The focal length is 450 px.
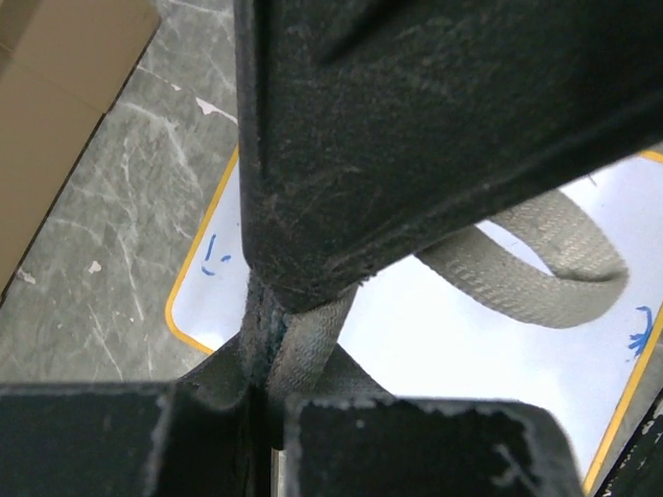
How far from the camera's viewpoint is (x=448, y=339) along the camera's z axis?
1.126ft

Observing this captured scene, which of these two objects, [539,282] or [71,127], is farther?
[71,127]

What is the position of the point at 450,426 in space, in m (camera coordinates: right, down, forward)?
(0.009, 0.013, 0.032)

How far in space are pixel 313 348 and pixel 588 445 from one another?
32.7 centimetres

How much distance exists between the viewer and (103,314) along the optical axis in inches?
15.56

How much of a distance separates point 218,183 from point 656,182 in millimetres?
338

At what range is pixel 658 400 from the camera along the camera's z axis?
320 millimetres

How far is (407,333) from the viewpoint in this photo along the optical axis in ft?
1.144

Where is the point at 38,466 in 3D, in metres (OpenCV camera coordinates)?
(-0.020, 0.015, 0.030)

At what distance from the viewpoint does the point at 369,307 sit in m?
0.355

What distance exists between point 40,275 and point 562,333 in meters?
0.450

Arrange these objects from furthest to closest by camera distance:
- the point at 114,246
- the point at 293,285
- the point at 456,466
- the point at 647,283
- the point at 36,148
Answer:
the point at 114,246
the point at 36,148
the point at 647,283
the point at 293,285
the point at 456,466

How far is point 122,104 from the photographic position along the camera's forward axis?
415mm

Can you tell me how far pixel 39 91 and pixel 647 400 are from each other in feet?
1.636

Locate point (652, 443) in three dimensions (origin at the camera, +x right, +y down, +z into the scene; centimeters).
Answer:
(22.1, 13.5, 31.6)

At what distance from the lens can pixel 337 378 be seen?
0.082 m

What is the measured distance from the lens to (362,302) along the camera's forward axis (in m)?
0.356

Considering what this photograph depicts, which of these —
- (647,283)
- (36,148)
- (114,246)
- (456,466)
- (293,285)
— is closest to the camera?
(456,466)

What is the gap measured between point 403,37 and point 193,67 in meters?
0.415

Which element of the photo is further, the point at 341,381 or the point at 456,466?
the point at 341,381

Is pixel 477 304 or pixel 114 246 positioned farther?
pixel 114 246

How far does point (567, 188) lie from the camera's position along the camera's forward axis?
34.2 centimetres

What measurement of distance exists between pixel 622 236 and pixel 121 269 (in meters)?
0.405
